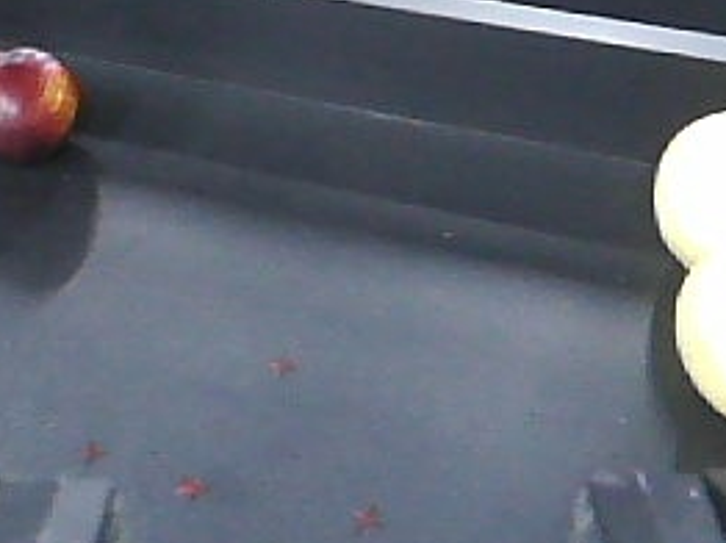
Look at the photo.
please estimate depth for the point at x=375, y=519 547mm.
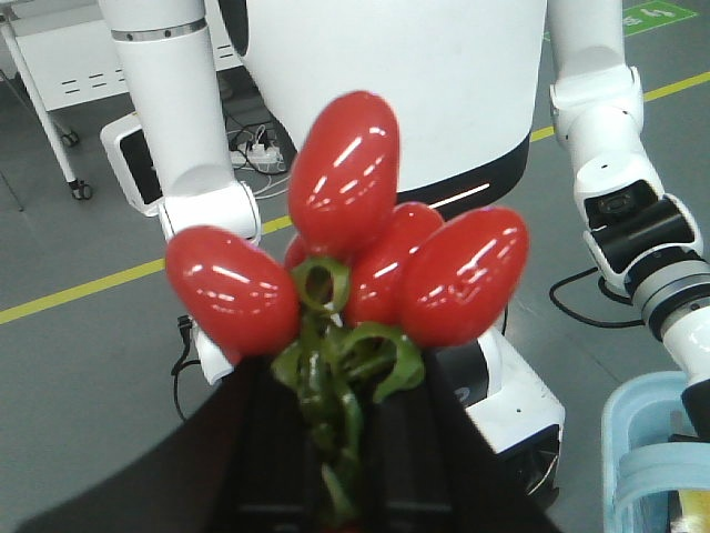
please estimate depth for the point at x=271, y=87 505mm.
